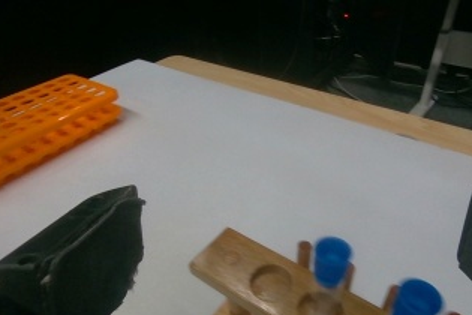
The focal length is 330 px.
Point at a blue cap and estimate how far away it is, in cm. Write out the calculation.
Position in the image: (331, 246)
Edges: (332, 237), (332, 287)
Span in the image = 287 - 237 = 50 px
Real span ~ 2.2 cm
Distance from the camera = focal length * real span / span in the image = 330 * 2.2 / 50 = 14.5 cm
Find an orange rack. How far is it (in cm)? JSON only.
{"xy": [9, 134], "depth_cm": 37.6}
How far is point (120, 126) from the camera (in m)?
0.473
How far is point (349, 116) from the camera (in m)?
0.504
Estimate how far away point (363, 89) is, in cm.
191.6
